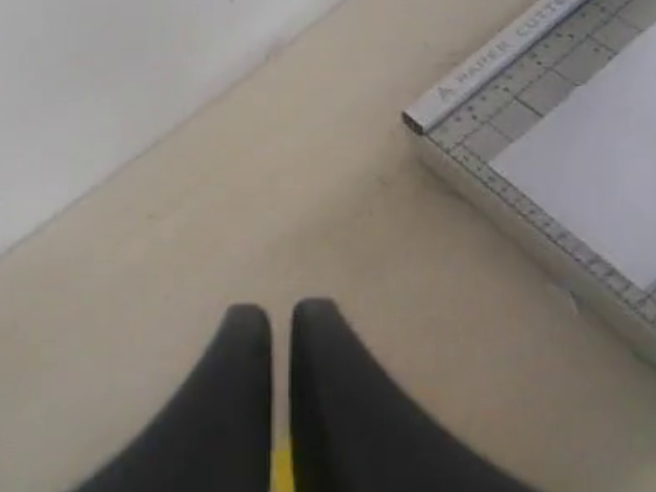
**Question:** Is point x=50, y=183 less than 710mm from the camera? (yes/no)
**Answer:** Yes.

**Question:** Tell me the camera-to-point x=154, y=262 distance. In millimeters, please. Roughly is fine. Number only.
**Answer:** 545

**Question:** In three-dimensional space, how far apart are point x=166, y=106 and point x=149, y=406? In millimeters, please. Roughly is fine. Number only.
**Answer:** 206

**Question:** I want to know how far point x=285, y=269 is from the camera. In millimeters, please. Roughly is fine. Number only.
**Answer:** 516

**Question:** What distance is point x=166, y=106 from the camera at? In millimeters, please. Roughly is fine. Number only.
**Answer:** 564

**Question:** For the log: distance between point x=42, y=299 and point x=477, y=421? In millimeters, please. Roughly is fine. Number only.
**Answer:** 301

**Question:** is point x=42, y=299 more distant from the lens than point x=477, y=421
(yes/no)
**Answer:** Yes.

